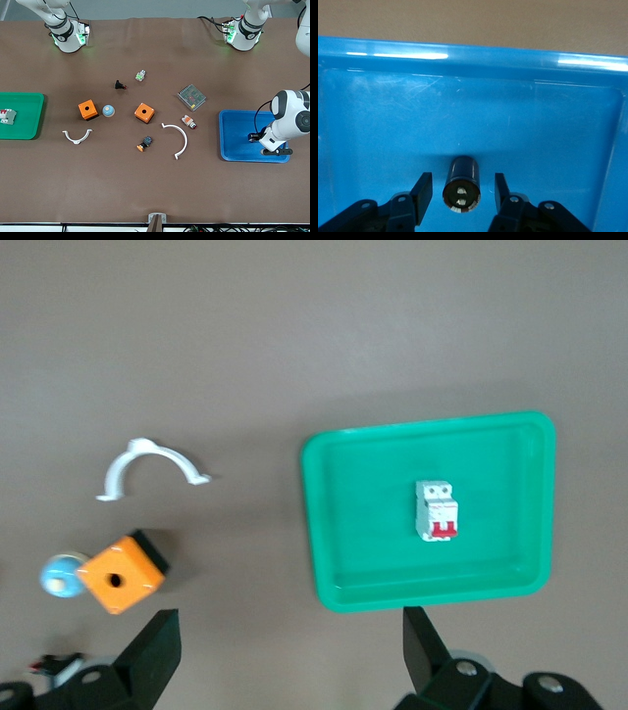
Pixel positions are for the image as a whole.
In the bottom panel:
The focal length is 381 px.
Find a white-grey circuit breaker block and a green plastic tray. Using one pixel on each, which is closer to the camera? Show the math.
White-grey circuit breaker block: at (436, 510), depth: about 47.4 cm
Green plastic tray: at (324, 524), depth: about 53.3 cm
Depths: 47.4 < 53.3
Closer: white-grey circuit breaker block
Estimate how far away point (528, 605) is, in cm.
58.0
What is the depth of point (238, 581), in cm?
57.0
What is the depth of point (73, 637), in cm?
59.2
